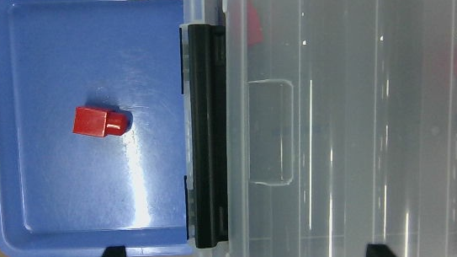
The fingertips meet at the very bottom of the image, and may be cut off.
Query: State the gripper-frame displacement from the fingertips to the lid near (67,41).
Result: The fingertips will meet the lid near (67,41) after a gripper-frame move of 0.195 m to the left, 0.105 m up and 0.324 m forward.
